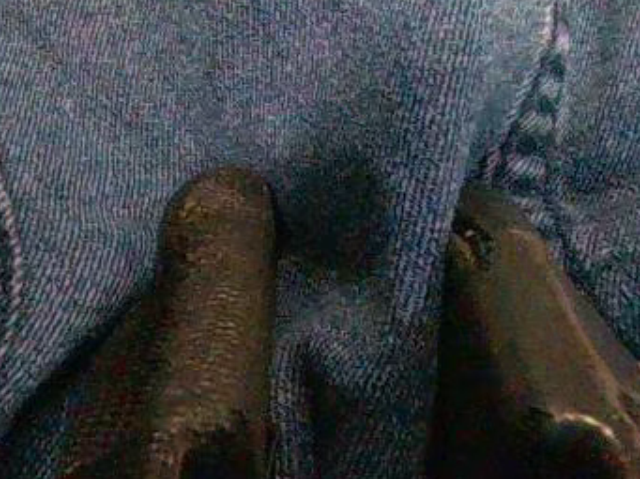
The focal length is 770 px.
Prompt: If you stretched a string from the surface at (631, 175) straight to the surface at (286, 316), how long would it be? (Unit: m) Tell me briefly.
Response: From the surface at (631, 175) to the surface at (286, 316) it is 0.047m.

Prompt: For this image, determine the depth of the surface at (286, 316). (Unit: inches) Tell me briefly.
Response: The distance between the lens and the surface at (286, 316) is 3.4in.

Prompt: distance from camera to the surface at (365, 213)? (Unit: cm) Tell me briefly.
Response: The surface at (365, 213) is at a depth of 8.4cm.

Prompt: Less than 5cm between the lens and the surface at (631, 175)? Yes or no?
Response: no

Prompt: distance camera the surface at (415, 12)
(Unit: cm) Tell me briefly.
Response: From where the picture was taken, the surface at (415, 12) is about 8.8cm away.

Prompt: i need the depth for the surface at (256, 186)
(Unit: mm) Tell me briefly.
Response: Measured from the camera, the surface at (256, 186) is 83mm away.

